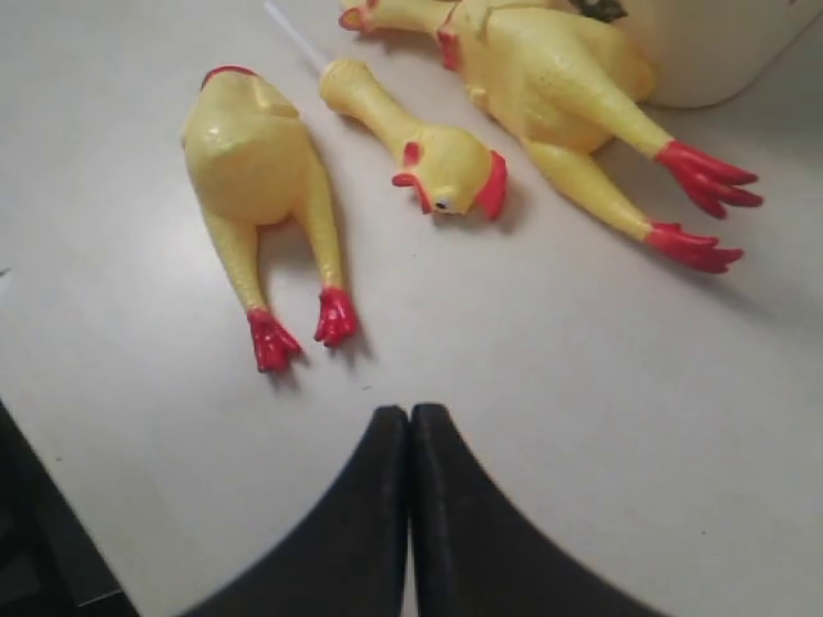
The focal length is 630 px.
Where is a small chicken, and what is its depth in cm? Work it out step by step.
Position in the image: (252, 161)
Opposite edges: (210, 233), (330, 189)
Apparent size = √((330 − 210)² + (233 − 189)²) = 128 px
Actual size ≈ 8.1 cm
Depth = focal length × actual size / apparent size = 630 × 8.1 / 128 = 39.9 cm
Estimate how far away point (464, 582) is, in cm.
6.4
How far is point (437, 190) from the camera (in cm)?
38.5
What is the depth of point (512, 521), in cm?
7.8
